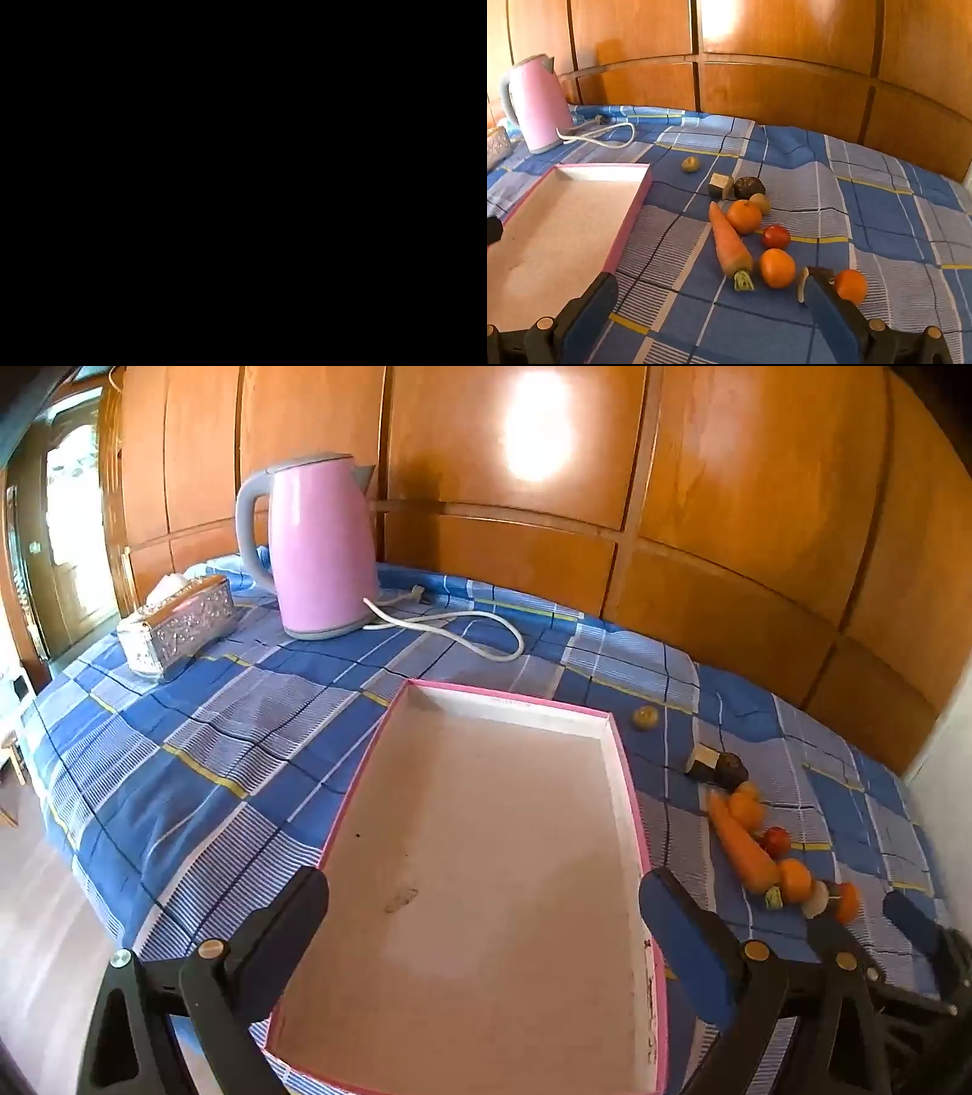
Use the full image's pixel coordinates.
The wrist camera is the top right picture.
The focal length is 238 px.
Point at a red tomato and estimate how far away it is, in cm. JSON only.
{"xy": [776, 237], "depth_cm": 23.8}
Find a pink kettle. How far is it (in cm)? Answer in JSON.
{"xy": [536, 105], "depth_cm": 39.5}
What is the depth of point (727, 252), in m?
0.223
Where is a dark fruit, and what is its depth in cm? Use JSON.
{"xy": [749, 187], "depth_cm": 30.2}
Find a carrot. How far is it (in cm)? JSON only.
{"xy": [729, 244], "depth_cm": 23.1}
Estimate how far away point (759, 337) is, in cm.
17.3
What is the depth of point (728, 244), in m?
0.231
